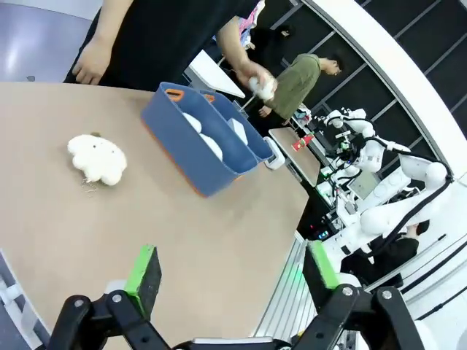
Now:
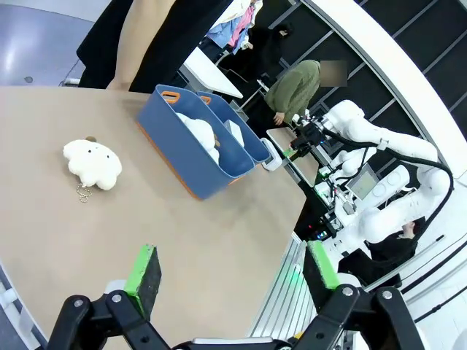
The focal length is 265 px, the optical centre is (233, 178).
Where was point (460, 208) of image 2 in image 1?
[461, 209]
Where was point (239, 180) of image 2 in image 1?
[243, 177]
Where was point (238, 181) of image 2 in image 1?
[242, 179]
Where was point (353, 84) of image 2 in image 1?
[354, 85]
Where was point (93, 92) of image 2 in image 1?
[97, 89]
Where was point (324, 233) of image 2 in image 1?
[325, 233]
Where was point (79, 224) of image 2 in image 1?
[83, 220]
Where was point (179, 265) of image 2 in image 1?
[184, 261]
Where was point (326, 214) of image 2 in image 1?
[328, 214]
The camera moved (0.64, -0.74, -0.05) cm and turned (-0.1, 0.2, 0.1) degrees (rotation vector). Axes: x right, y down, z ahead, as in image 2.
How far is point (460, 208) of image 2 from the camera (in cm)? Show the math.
Same point in image 1: (461, 209)
Lens distortion: too large to triangulate
Estimated depth ≈ 259.8 cm
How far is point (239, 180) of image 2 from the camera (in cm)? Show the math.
Same point in image 1: (243, 177)
Lens distortion: small
With the camera's turn undone = (243, 177) rotated by (0.1, -0.2, -0.1) degrees = (242, 177)
Shift in x = 242 - 239 = 3 px, too small to triangulate
Estimated depth ≈ 78.2 cm
